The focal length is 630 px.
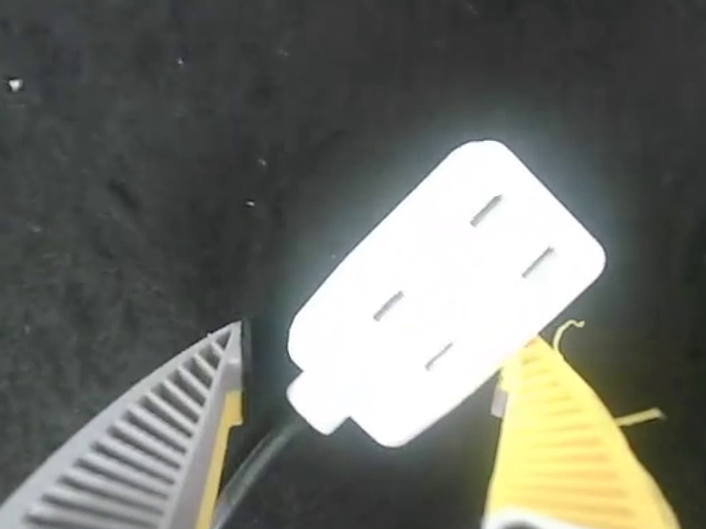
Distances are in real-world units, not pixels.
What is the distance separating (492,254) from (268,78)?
0.176 ft

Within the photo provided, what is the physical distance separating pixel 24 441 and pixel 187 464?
2.04 inches

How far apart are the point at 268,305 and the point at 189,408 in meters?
0.030

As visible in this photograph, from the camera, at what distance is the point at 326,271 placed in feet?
0.406

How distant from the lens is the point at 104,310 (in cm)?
11.9

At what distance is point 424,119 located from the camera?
0.123 meters

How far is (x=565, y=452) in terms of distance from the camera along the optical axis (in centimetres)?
9.2

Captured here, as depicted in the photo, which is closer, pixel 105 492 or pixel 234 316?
pixel 105 492

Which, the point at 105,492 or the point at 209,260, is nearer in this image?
the point at 105,492

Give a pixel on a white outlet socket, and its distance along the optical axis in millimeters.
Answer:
[446, 290], 105 millimeters

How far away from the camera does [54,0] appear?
11.2 centimetres

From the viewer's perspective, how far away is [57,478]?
0.082 meters

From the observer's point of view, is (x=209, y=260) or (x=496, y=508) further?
(x=209, y=260)

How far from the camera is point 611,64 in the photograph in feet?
0.415

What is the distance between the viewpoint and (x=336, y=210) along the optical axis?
0.123 m

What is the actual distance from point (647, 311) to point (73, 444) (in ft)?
0.363

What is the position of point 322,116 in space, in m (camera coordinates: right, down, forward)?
(-0.006, -0.029, 0.121)

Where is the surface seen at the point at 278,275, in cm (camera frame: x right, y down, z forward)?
(-1.5, 0.2, 12.3)
